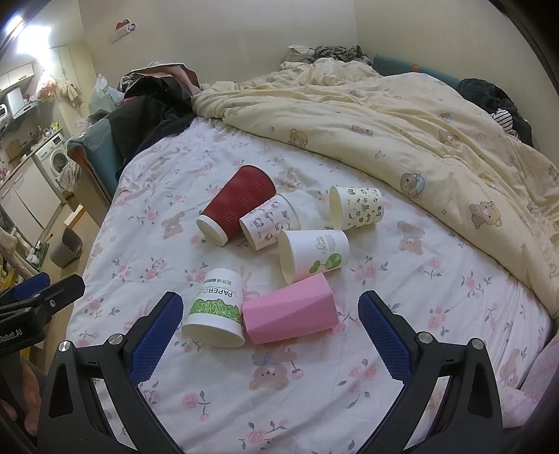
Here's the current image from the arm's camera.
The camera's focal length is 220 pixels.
(1) What's the camera's distance to the pink cup @ (292, 311), in cm? Roughly is fine. Say it as you would aloud.
Solution: twenty centimetres
(2) What's the camera's distance to the bed @ (349, 384), in cm? Roughly is fine. Say it as you would aloud.
Solution: seventeen centimetres
(3) What's the camera's distance to point (292, 94), in cm? Roughly is fine. Say it as you would aloud.
Solution: sixty-five centimetres
(4) What's the camera's distance to point (328, 328), in cm? Roughly is fine. Say it as you would aloud.
Solution: twenty-one centimetres
(5) What's the camera's distance to point (333, 112), in cm? Roughly is fine. Say it as you would aloud.
Solution: forty-eight centimetres
(6) What's the camera's distance to point (423, 301), in cm? Roughly is fine. Say it as you would aloud.
Solution: twenty-two centimetres
(7) Depth of point (249, 81) from the viewer, in cm? Roughly is fine. Say it as you would aloud.
Solution: one hundred five centimetres
